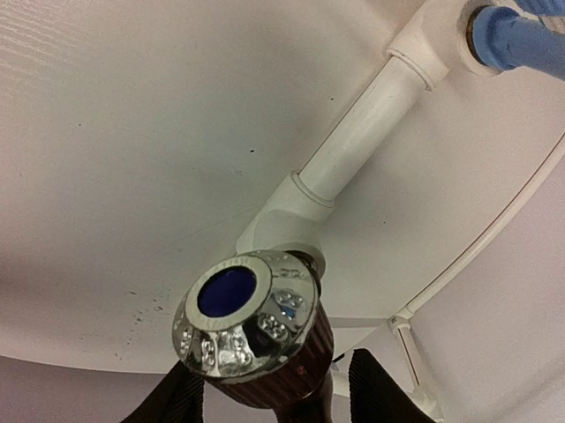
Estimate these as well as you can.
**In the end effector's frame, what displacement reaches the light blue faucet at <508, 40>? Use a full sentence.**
I can touch the light blue faucet at <508, 40> with my fingertips by moving 0.085 metres right, 0.111 metres up and 0.037 metres forward.

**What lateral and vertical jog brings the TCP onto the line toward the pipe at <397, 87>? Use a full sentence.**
To point right at the pipe at <397, 87>, I need to shift 0.060 metres right and 0.083 metres up.

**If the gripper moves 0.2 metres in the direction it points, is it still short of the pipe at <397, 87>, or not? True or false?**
False

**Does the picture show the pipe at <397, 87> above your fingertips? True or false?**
True.

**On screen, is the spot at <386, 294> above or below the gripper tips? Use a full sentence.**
In the picture, the spot at <386, 294> is above the gripper tips.

